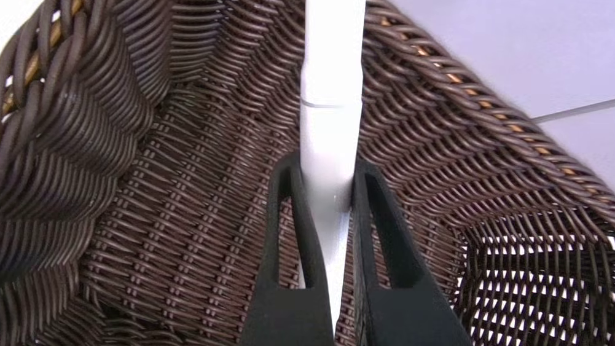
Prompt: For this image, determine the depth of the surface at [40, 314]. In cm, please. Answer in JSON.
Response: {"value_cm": 14.8}

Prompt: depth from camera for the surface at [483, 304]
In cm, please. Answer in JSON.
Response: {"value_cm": 26.6}

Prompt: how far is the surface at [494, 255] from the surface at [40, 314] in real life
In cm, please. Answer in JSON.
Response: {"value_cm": 26.2}

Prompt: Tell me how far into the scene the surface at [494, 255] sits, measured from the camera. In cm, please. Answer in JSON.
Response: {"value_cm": 27.3}

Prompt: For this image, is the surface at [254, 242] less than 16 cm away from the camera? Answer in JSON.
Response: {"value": false}

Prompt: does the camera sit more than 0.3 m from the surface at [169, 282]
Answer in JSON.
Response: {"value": false}

